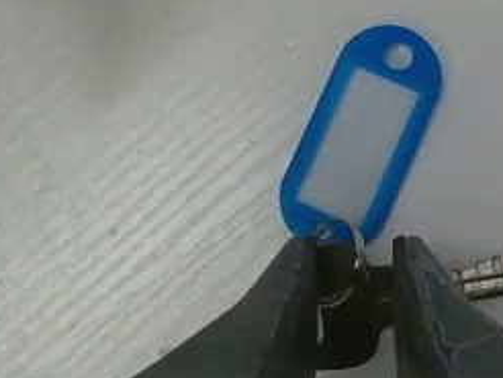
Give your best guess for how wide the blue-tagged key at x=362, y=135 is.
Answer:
2.2 cm
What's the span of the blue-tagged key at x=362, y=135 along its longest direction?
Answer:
Somewhere around 4.5 cm.
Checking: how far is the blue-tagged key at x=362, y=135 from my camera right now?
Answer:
Estimated at 16.1 cm.
